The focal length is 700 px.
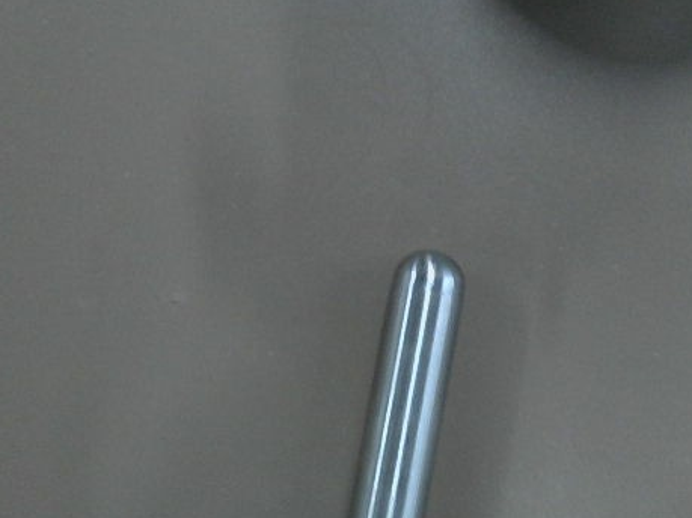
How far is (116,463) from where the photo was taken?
0.26m

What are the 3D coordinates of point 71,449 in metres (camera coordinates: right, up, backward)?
(-0.100, -0.070, -0.265)

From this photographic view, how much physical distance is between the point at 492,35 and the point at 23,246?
0.19 m

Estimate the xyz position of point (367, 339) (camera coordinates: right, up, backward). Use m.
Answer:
(0.008, -0.029, -0.248)

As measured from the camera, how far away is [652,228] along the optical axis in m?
0.23

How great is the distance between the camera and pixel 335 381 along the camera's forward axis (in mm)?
250

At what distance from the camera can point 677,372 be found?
23.4cm

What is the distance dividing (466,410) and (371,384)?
0.114 ft

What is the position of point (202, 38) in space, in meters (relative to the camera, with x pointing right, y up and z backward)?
(-0.051, 0.079, -0.254)

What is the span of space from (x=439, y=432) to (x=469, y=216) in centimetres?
7.6

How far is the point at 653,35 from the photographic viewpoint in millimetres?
232

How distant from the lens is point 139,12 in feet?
0.84

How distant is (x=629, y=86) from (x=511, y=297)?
3.29 inches

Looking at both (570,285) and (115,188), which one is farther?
(115,188)

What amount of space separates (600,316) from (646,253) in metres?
0.03

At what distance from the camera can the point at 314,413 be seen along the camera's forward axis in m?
0.25

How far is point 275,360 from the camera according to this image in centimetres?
25.3

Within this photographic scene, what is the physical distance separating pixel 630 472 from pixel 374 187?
5.30 inches

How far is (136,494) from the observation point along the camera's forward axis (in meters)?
0.26
